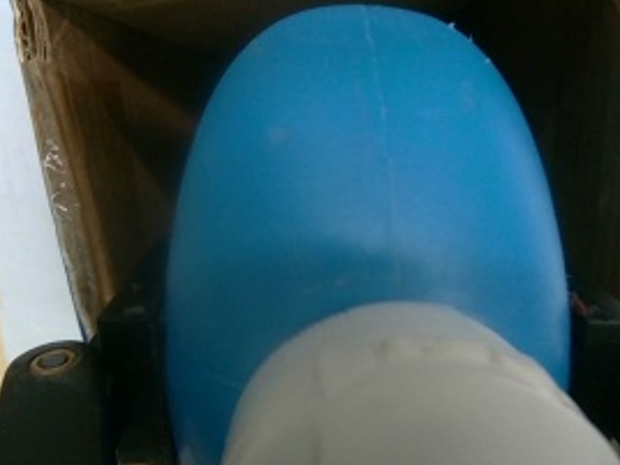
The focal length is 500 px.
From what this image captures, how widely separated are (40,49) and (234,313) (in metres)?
0.050

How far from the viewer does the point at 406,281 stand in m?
0.068

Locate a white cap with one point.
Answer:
[417,417]

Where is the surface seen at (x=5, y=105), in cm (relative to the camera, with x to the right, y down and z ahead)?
(-14.8, -6.2, 23.8)

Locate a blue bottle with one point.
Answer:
[371, 197]

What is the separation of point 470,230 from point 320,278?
22mm

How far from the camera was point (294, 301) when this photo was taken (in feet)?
0.224

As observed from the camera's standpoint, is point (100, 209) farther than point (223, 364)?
Yes

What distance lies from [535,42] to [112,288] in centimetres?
10.0

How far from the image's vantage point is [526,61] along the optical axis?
0.116 meters

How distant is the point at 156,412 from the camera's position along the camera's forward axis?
7.6cm

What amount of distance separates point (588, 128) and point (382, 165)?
4.8cm

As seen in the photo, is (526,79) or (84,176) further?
(526,79)

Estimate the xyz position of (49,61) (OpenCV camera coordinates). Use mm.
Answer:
(-41, -27, 77)

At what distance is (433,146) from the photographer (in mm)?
72

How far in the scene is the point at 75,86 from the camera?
0.084 m

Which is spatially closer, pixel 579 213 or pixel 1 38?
pixel 579 213

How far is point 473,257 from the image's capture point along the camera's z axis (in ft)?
0.231

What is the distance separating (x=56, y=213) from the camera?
0.082m
